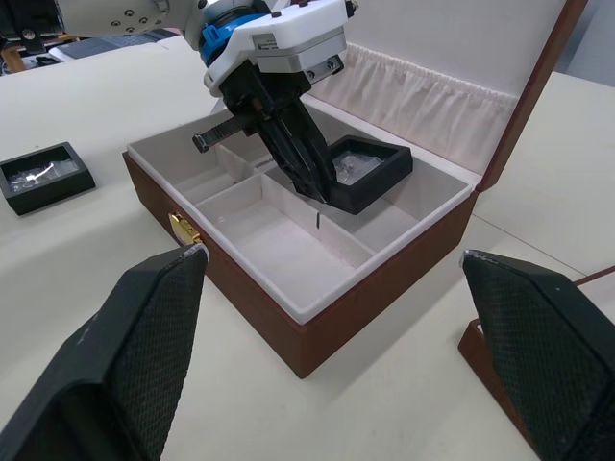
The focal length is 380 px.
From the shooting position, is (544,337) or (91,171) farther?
(91,171)

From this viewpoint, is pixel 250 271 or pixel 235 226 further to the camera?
pixel 235 226

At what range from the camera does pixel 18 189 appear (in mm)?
349

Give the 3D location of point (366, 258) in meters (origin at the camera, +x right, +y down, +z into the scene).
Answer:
(0.042, 0.020, 0.260)

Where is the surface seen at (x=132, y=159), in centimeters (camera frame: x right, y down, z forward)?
(-14.0, -5.7, 30.3)

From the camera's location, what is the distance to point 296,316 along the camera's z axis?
18.9cm

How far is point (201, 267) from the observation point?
9.5 centimetres

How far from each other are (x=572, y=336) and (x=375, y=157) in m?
0.251

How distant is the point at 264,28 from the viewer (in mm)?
196

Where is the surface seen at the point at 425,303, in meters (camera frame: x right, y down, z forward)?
(0.084, 0.052, 0.264)

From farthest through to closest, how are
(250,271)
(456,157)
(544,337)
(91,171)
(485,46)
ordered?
1. (91,171)
2. (456,157)
3. (485,46)
4. (250,271)
5. (544,337)

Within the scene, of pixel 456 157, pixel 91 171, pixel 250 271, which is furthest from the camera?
pixel 91 171

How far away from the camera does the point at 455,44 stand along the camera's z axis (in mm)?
266

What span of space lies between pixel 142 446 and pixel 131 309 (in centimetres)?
2.4

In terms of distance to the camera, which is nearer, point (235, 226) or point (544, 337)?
point (544, 337)

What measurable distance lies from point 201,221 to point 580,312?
0.206 m

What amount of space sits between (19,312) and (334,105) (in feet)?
1.000

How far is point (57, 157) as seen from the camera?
0.385 metres

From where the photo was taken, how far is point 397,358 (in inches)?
9.23

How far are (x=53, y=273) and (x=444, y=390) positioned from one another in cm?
28.8

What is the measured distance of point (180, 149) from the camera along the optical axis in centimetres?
33.1

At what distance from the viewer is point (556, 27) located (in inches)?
8.41

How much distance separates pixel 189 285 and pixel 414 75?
10.64 inches
